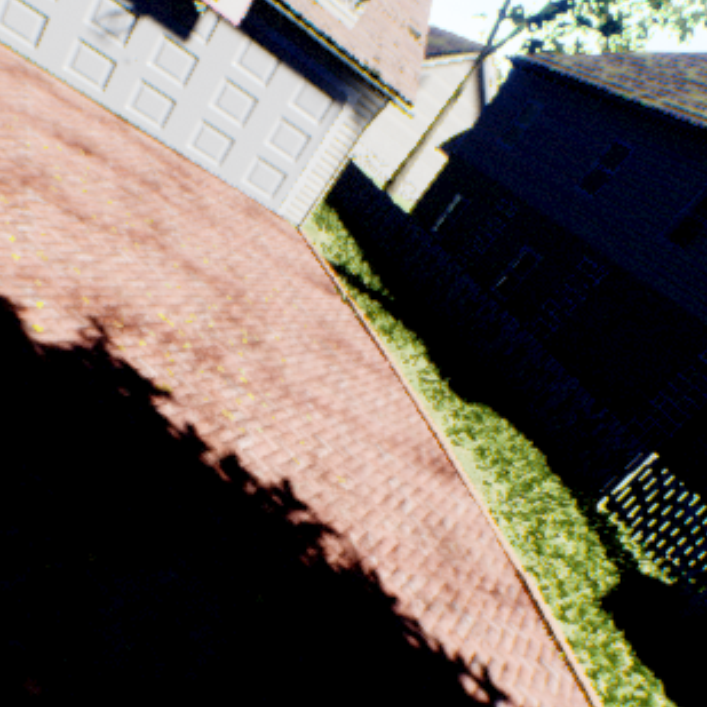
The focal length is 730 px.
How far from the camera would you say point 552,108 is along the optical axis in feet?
87.5

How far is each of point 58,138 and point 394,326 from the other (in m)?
7.47

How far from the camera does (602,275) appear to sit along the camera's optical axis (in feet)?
70.7

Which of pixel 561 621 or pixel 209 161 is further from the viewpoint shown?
pixel 209 161

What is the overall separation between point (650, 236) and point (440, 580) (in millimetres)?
15158

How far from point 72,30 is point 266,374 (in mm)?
9554

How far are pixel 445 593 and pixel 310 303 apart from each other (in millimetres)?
6921

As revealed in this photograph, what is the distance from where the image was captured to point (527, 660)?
8186 millimetres

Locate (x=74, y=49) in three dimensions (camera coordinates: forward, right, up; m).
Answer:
(15.16, -5.65, 5.93)

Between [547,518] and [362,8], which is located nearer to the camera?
[547,518]

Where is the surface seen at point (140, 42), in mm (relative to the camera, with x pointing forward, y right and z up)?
(15542, -4387, 6094)

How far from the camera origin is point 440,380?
15.1 meters

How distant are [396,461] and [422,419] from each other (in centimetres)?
230

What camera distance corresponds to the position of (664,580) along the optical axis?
534 inches

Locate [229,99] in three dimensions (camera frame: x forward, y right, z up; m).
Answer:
(16.64, -2.78, 5.26)

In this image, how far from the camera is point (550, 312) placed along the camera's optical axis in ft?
73.4

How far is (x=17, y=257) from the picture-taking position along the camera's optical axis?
25.2ft

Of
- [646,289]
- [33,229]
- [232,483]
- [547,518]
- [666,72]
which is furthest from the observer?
[666,72]

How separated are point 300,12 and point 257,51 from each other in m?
1.09

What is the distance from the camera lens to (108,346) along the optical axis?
7.44m

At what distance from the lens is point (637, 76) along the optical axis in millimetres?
25767

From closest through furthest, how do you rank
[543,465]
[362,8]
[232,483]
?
[232,483], [543,465], [362,8]

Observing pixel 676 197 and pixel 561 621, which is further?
pixel 676 197
